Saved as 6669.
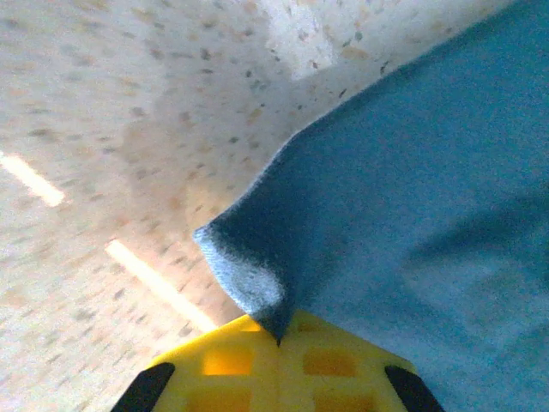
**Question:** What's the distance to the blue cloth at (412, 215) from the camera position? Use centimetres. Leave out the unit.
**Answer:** 12

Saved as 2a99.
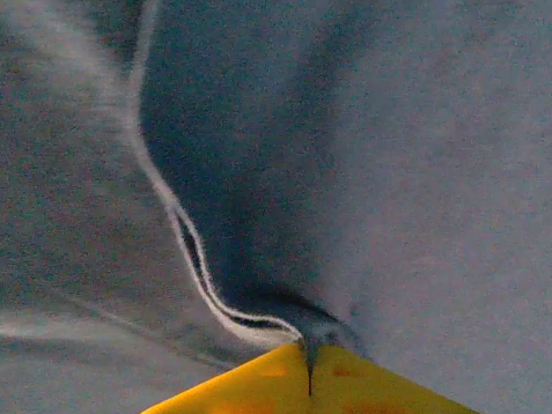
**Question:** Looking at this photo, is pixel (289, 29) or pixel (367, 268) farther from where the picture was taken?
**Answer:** pixel (367, 268)

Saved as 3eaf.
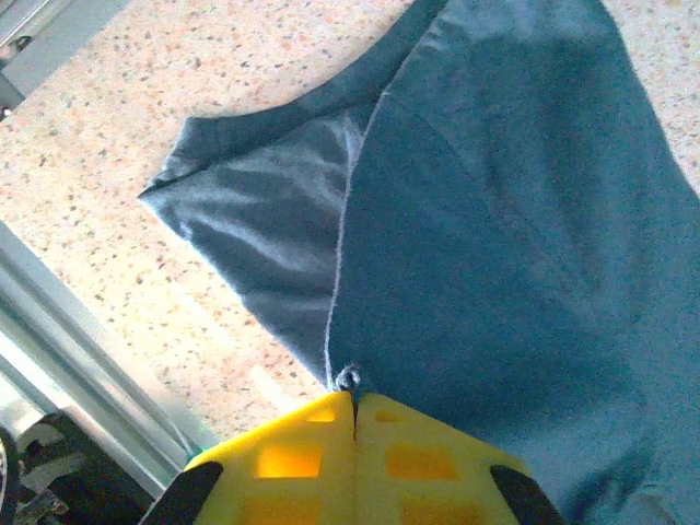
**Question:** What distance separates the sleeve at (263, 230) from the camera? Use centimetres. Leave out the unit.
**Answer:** 22

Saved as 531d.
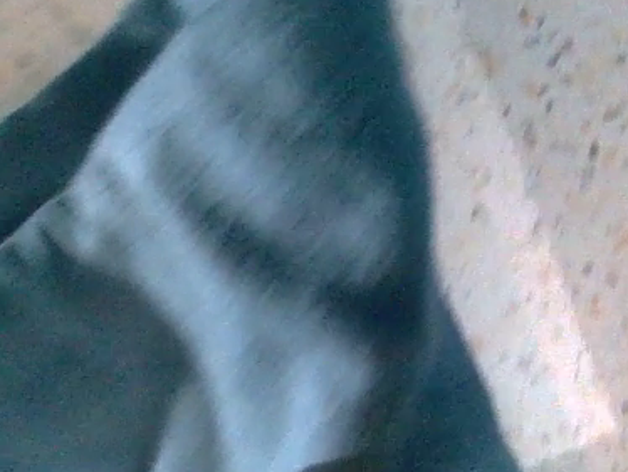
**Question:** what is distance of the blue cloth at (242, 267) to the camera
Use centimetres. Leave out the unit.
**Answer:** 11

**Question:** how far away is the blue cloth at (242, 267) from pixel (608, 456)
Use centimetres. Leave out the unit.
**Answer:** 10

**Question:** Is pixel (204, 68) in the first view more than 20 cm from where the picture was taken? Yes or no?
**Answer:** no

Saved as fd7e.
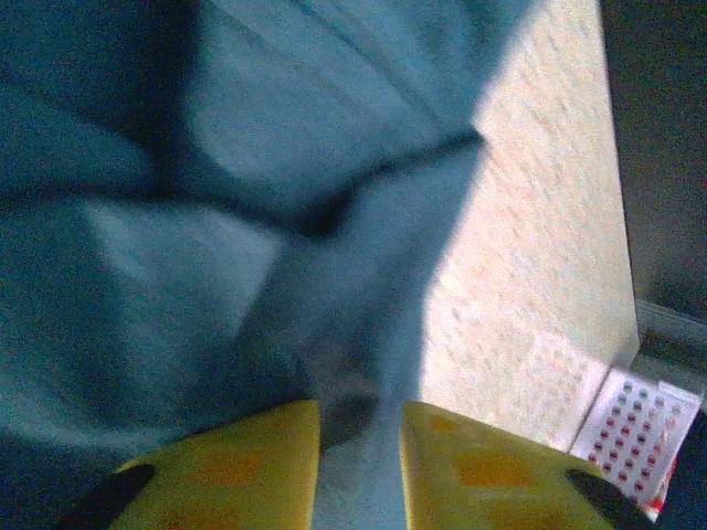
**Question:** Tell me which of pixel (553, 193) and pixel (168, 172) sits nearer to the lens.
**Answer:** pixel (168, 172)

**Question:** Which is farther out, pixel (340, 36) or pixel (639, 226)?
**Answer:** pixel (639, 226)

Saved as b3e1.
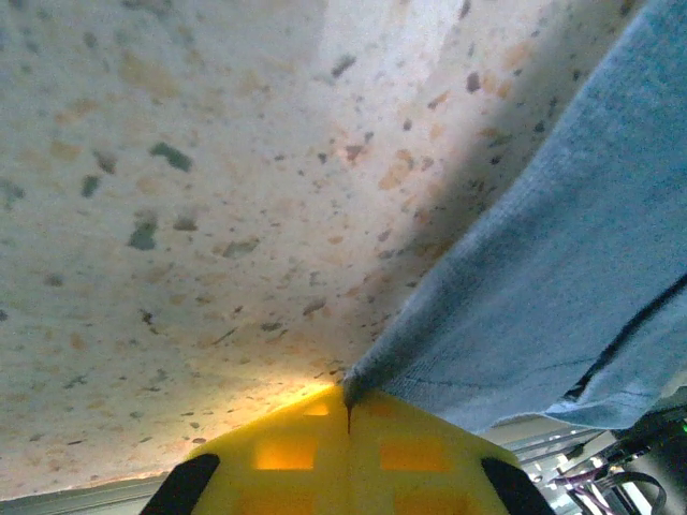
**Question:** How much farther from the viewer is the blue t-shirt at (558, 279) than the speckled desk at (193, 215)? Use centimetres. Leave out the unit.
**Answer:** 4

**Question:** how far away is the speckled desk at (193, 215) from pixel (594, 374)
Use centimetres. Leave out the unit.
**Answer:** 15

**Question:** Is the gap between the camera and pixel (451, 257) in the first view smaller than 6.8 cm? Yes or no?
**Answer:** no

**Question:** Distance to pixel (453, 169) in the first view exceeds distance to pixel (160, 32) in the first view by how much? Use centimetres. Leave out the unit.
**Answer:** 3

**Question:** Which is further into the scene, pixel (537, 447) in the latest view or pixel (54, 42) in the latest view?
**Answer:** pixel (537, 447) in the latest view

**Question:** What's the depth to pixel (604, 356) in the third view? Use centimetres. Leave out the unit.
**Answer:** 22

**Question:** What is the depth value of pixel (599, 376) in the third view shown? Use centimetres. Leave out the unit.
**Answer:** 22

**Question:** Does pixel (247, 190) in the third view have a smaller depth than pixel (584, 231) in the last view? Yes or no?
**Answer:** no

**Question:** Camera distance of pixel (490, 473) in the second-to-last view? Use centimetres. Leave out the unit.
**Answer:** 7

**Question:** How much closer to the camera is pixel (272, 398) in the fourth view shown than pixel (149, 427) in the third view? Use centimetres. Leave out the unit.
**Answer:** 13

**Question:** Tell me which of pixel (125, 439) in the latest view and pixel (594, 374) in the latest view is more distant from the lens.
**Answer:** pixel (594, 374) in the latest view

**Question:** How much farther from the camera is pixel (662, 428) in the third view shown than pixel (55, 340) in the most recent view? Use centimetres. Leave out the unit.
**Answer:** 18

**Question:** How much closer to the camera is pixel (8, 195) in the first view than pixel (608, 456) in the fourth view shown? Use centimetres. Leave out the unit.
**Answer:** 5

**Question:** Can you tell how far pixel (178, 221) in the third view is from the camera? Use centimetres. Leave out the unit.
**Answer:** 22

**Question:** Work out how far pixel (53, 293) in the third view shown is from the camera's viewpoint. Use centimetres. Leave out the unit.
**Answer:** 23

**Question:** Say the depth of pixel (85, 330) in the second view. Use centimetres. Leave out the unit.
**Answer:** 11

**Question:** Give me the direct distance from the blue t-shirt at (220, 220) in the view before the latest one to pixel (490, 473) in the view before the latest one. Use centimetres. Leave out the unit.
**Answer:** 6

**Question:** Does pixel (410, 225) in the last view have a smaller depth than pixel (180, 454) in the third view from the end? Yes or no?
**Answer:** yes

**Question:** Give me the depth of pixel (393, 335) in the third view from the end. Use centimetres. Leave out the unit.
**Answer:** 12

